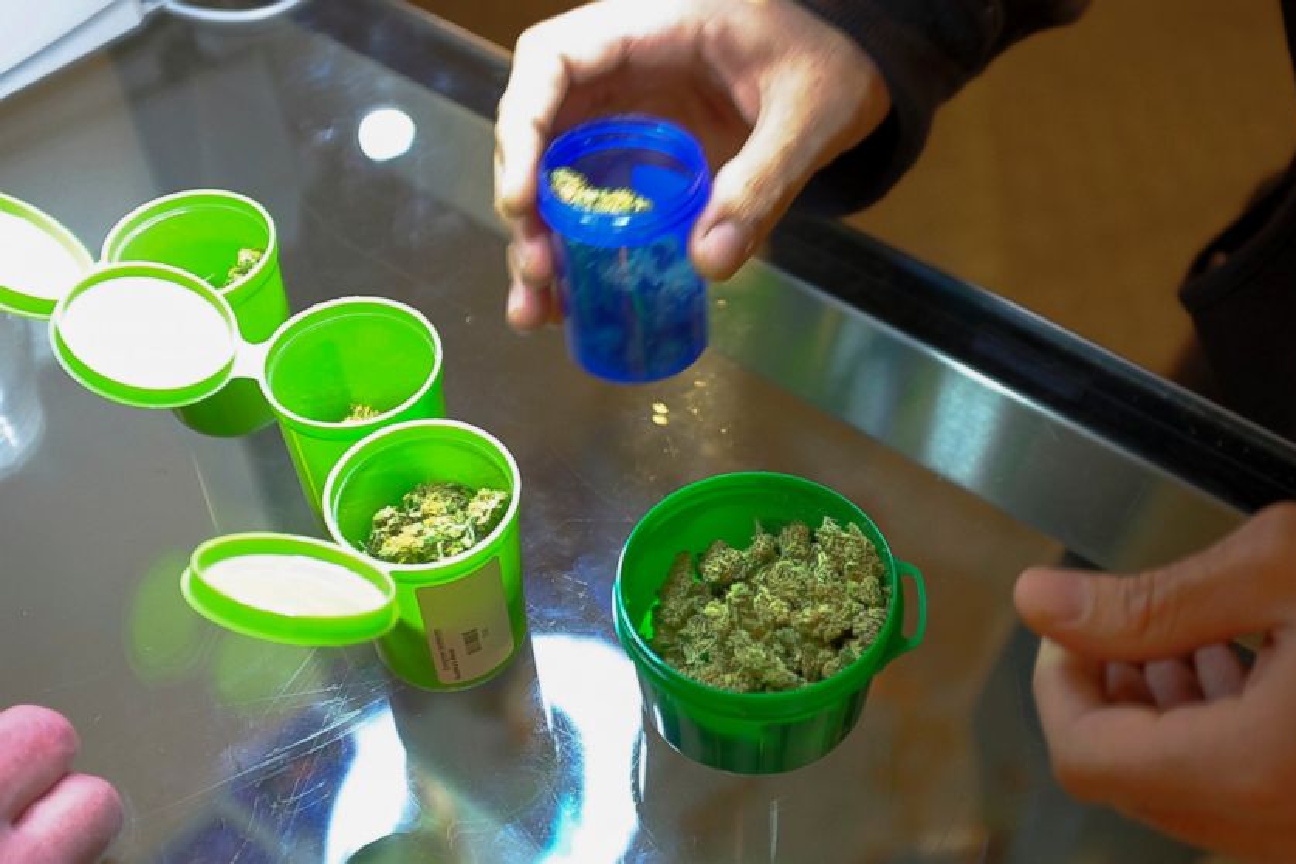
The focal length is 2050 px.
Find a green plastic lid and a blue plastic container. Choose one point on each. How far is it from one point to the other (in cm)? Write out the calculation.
Green plastic lid: pixel (290, 590), depth ≈ 47.4 cm
Blue plastic container: pixel (629, 251), depth ≈ 51.8 cm
Gap across the image ≈ 11.2 cm
Depth gap = 51.8 - 47.4 = 4.4 cm
Straight-line distance = √(gap across the image² + depth gap²) = √(11.2² + 4.4²) = 12.0 cm
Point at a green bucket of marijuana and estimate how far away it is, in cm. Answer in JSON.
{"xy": [762, 630], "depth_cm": 51.4}
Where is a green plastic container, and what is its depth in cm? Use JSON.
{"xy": [276, 366], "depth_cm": 53.5}
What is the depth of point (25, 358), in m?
0.599
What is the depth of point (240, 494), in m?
0.571
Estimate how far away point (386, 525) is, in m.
0.514
